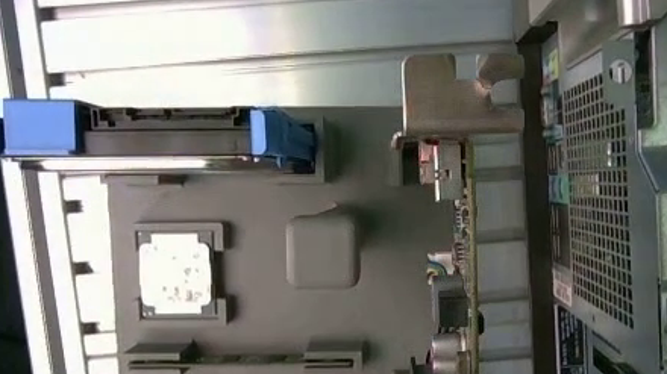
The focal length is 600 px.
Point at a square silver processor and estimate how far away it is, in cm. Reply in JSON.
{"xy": [178, 252], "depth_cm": 36.3}
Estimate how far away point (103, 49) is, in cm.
37.1
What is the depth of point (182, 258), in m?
0.36
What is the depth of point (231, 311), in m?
0.38
